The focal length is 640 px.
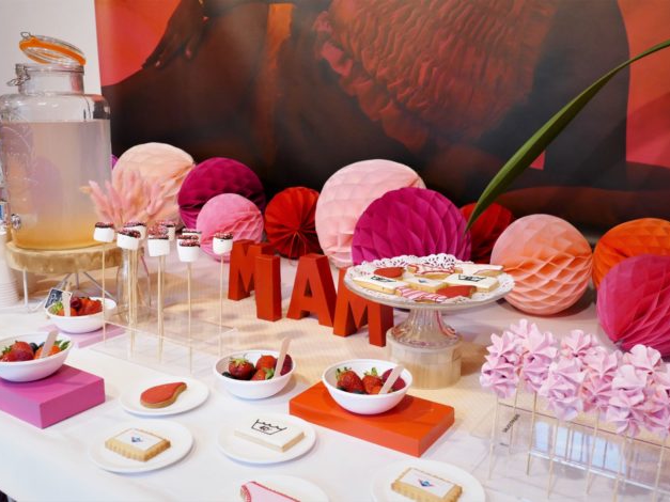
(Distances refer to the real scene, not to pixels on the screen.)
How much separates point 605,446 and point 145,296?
0.99m

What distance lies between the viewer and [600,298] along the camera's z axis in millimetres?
1159

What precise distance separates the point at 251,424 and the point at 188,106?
5.09ft

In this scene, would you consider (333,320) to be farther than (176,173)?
No

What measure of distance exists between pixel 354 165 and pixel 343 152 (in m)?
0.27

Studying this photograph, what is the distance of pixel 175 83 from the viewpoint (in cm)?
216

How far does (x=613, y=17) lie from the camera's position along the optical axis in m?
1.43

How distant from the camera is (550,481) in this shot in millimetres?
720

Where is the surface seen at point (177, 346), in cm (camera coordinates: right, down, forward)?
(-28, 17, 115)

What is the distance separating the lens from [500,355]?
2.46 feet

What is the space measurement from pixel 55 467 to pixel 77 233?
656 mm

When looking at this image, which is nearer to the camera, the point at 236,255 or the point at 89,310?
the point at 89,310

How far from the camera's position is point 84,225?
4.40ft

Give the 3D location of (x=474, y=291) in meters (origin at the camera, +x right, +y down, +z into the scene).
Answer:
(0.22, 0.06, 1.00)

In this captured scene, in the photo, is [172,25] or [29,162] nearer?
[29,162]

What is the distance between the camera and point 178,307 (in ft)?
4.56

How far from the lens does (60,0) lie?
2.38 m

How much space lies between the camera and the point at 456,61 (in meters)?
1.61

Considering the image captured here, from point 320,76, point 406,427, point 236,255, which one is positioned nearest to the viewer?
point 406,427

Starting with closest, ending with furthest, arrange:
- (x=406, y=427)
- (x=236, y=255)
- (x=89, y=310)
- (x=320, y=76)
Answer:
(x=406, y=427) → (x=89, y=310) → (x=236, y=255) → (x=320, y=76)

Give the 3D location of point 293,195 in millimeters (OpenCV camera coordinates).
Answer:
(-113, -149, 1728)

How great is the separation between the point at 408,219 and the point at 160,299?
1.71 ft

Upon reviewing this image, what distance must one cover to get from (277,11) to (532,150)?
44.8 inches
